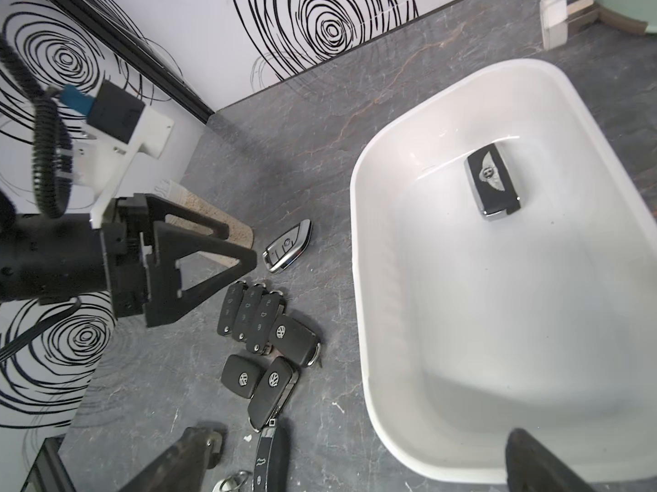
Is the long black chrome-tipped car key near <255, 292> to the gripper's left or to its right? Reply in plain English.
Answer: Left.
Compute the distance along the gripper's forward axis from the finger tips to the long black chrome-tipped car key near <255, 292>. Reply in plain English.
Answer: 0.254 m along the approach axis.
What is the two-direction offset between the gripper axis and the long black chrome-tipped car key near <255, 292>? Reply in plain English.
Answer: Go 0.126 m to the left and 0.110 m down.
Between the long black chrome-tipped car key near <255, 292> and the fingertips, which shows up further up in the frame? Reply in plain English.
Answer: In the frame, the long black chrome-tipped car key near <255, 292> appears further up.
